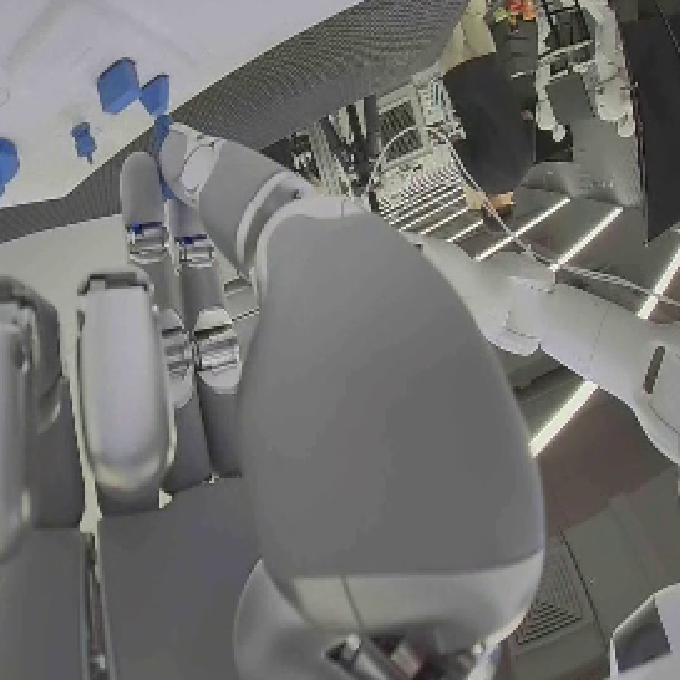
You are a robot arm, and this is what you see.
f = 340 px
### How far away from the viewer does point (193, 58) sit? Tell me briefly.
Point (193, 58) is at a depth of 0.170 metres.

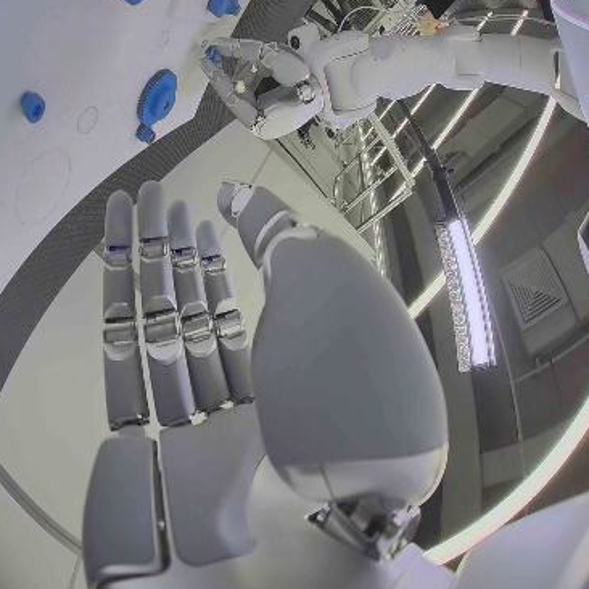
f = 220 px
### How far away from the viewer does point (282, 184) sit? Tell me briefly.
Point (282, 184) is at a depth of 1.132 metres.

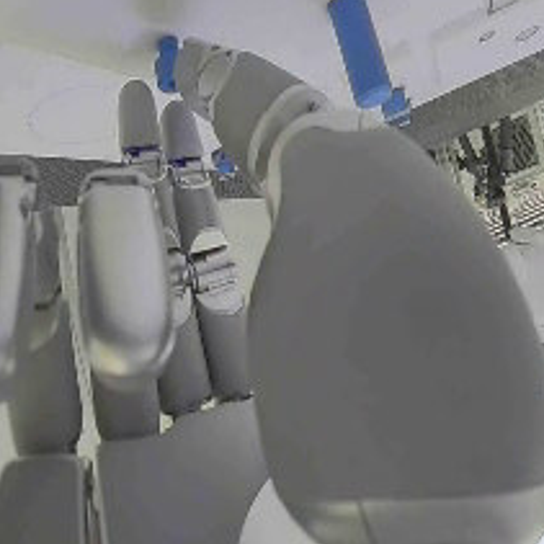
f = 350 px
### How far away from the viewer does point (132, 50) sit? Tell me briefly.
Point (132, 50) is at a depth of 0.120 metres.

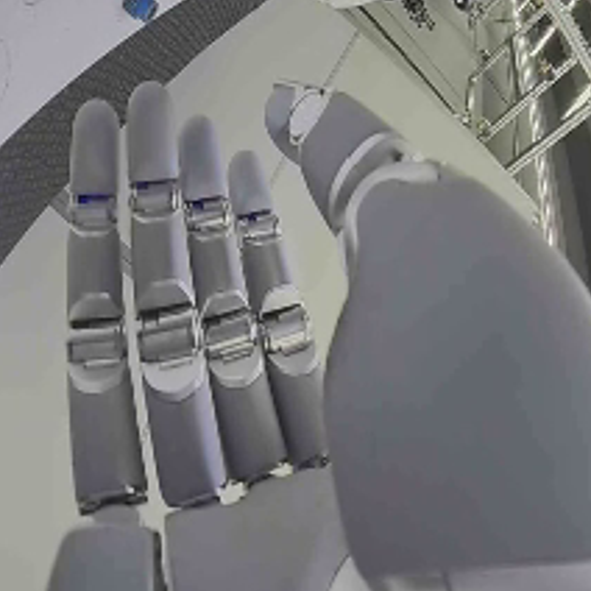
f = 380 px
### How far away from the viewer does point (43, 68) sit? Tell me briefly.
Point (43, 68) is at a depth of 0.204 metres.

